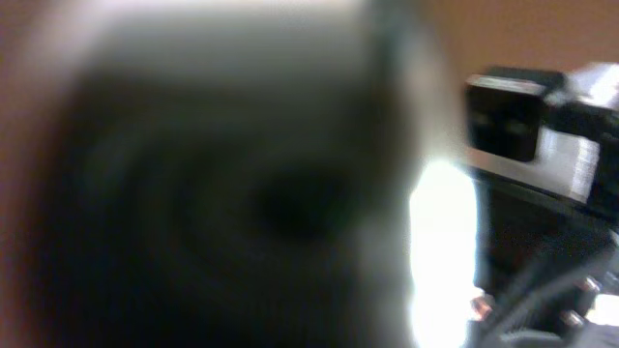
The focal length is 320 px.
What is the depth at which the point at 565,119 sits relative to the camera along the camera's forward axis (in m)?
0.146

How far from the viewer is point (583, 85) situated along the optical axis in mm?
143

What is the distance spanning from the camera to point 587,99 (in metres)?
0.142

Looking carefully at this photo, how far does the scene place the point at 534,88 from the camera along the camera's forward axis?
5.85 inches

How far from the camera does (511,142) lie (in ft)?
0.551

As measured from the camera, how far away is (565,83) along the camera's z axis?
0.473 ft

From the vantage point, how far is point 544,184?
0.562 ft
